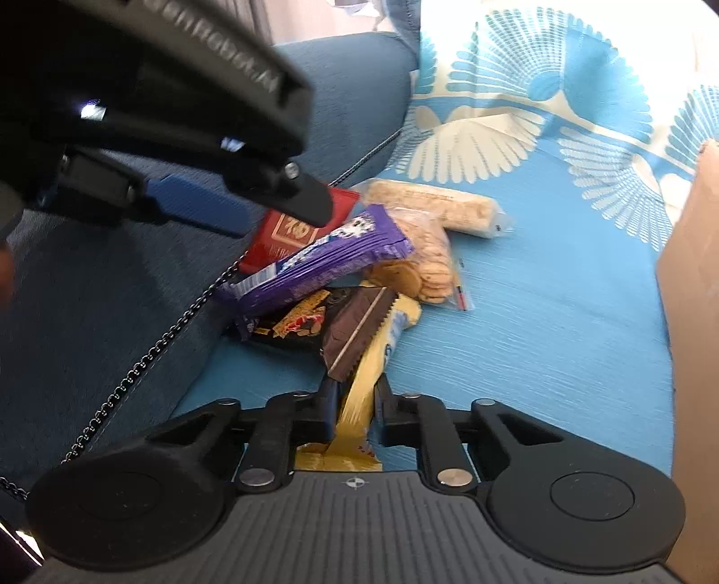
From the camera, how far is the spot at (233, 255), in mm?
211 mm.
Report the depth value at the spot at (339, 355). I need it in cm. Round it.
13 cm.
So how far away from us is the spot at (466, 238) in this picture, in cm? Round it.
26 cm.
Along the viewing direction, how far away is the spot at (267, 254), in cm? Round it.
21 cm.
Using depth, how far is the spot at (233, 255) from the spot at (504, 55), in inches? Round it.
15 in.
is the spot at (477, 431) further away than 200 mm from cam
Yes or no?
No.
